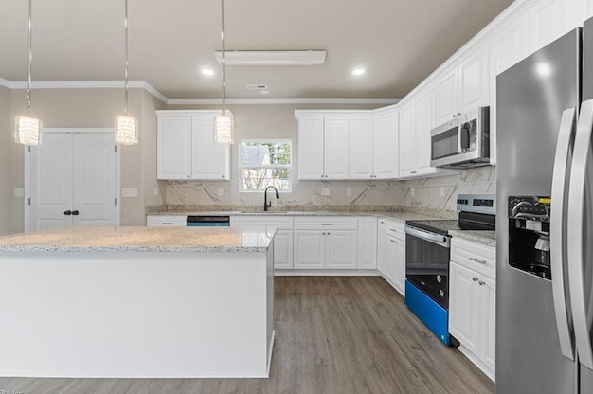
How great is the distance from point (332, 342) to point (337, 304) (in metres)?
0.87

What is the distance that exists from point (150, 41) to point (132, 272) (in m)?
2.42

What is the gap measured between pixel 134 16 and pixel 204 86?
173cm

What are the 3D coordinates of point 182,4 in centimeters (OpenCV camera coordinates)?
(-95, -160, 258)

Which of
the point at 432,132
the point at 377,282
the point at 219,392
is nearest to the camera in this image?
the point at 219,392

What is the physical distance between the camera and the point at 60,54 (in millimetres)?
3498

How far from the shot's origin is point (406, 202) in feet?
16.4

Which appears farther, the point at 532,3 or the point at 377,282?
the point at 377,282

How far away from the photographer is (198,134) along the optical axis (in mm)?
4678

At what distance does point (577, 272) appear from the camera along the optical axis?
1021mm

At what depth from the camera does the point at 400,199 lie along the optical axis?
201 inches

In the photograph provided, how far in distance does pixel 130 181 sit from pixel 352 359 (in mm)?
3657

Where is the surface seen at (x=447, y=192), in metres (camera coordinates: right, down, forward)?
(1.81, -0.05, 3.76)

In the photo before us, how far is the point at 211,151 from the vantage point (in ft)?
15.4

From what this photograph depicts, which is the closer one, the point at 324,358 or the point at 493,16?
the point at 324,358

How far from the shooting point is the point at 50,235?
7.52ft

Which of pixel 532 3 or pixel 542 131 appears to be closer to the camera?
pixel 542 131

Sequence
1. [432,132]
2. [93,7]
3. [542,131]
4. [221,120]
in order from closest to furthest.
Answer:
[542,131]
[221,120]
[93,7]
[432,132]

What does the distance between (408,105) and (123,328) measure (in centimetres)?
383

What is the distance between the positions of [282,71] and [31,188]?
12.5ft

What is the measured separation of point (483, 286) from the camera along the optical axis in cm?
201

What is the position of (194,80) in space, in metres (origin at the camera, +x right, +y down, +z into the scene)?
(-1.38, -1.58, 4.22)

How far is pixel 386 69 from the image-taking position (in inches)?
153
